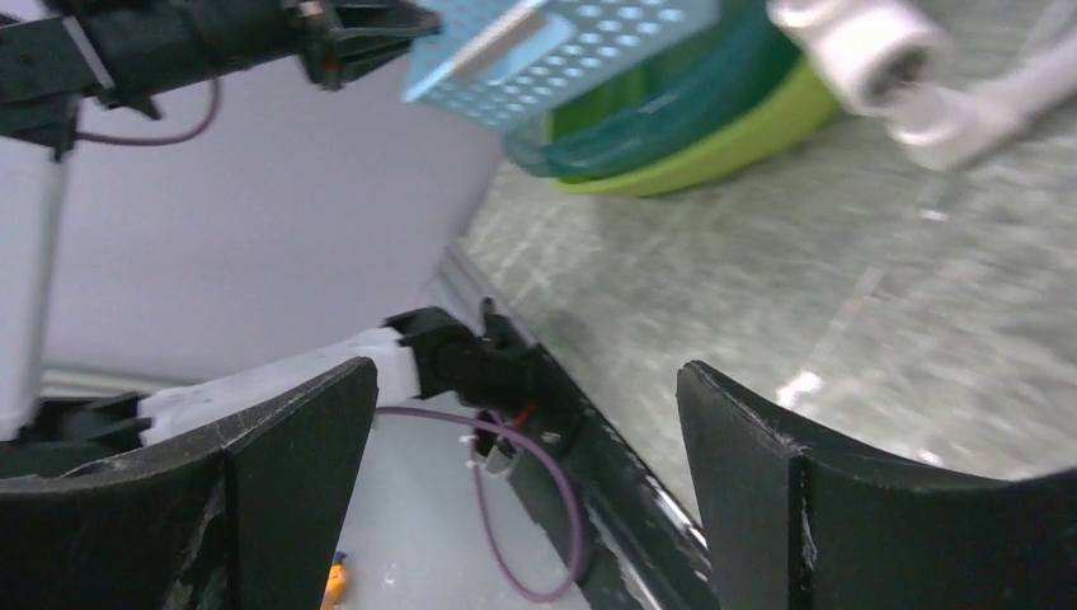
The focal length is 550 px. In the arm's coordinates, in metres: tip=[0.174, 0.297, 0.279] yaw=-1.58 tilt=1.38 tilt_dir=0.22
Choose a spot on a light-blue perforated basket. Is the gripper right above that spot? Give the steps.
Light-blue perforated basket: pixel (596, 37)
Going straight down, the gripper lands at: (907, 458)
Gap right in the picture ≈ -0.037 m
Gap up in the picture ≈ 0.210 m
Picture right, in the arm's axes = (cos(yaw), sin(yaw)) = (cos(-1.58), sin(-1.58)) = (-0.009, -1.000)
Picture up, in the arm's axes = (-sin(yaw), cos(yaw)) = (1.000, -0.009)
Move = gap right * picture right + gap up * picture up = -0.037 * (-0.009, -1.000) + 0.210 * (1.000, -0.009) = (0.210, 0.035) m
New position = tip + move = (0.174, 0.297) + (0.210, 0.035) = (0.384, 0.332) m
Length of the move = sqrt(0.210^2 + 0.035^2) = 0.213 m
Lined up (within 0.02 m)? 0.213 >= 0.02, so no
